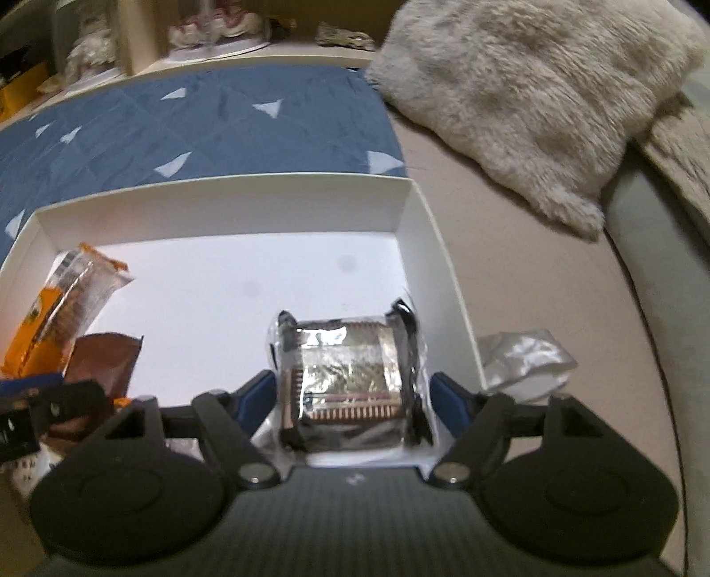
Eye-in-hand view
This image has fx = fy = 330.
What's the camera's distance to the point at (172, 389), in inches?
~6.6 in.
What's the camera's distance to the point at (452, 83), in inches?
~11.3 in.
What's the camera's distance to the point at (560, 217), in inches?
~11.8 in.
What's the camera's distance to the point at (402, 428), in inches?
~5.1 in.
What's the camera's distance to the point at (454, 290), in inches?
~6.6 in.
What's the camera's distance to the point at (160, 367), in inches?
~6.9 in.
Tell me the distance from the camera to the point at (422, 267). Give it in inches.
~8.1 in.
